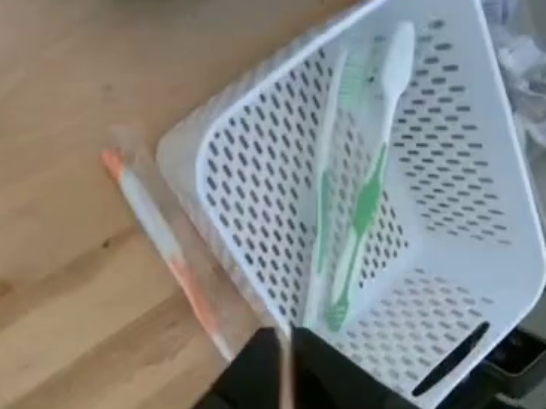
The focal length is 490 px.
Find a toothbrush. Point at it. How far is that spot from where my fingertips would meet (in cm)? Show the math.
Where the fingertips would meet: at (279, 345), depth ≈ 11.0 cm
Toothbrush: at (399, 61), depth ≈ 22.0 cm
Ahead = object depth - fingertip depth = 22.0 - 11.0 = 11.0 cm
Right of the fingertips ≈ 6.5 cm
Down from the fingertips ≈ -11.0 cm
Total distance = √(ahead² + right² + down²) = √(11.0² + 6.5² + (-11.0)²) = 16.9 cm
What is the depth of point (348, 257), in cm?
28.0
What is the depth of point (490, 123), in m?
0.227
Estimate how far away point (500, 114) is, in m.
0.219
